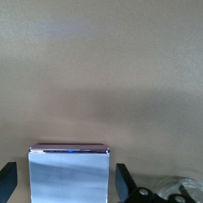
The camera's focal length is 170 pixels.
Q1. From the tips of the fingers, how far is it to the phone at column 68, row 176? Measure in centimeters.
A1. Approximately 0.8 centimeters.

